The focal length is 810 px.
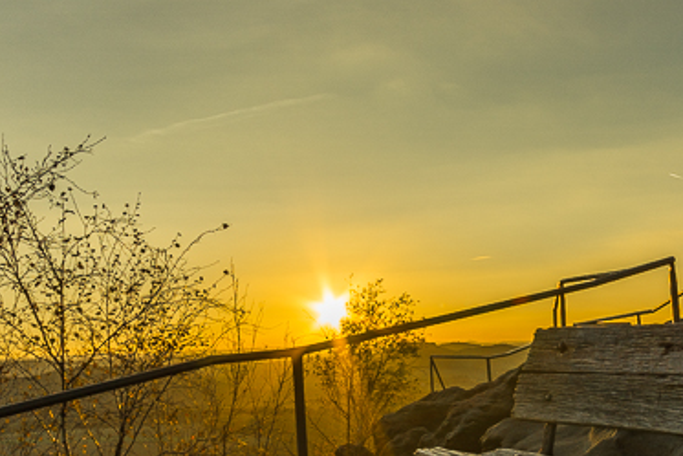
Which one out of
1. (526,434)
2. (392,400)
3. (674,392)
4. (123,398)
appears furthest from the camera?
(392,400)

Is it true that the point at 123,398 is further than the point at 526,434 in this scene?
Yes

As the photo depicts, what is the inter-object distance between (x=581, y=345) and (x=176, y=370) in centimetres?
174

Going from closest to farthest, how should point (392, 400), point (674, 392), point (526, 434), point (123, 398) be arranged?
1. point (674, 392)
2. point (526, 434)
3. point (123, 398)
4. point (392, 400)

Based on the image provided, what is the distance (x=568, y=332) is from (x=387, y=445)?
451 cm

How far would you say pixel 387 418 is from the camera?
8285mm

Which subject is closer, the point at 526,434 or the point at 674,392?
the point at 674,392

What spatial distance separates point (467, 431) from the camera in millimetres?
6919

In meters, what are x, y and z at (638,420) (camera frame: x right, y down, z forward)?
(1.06, 0.70, 2.98)

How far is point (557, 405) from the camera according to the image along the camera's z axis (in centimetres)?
336

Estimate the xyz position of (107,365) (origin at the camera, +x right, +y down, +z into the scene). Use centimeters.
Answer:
(-237, 140, 794)

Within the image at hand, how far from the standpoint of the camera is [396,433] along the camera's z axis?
7.88 m

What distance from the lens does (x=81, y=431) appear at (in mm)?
7778

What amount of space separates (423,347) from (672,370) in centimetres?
1115

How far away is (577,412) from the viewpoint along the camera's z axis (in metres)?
3.24

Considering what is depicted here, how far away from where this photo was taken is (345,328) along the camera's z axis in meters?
13.5

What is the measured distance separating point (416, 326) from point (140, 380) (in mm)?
1539

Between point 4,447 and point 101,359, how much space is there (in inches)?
56.1

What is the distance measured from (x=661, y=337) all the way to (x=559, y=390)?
51cm

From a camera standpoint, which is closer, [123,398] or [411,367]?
[123,398]

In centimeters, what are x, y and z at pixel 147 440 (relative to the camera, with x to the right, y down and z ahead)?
(-199, 219, 802)

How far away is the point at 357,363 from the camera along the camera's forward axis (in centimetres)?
1073

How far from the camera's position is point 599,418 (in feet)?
10.2
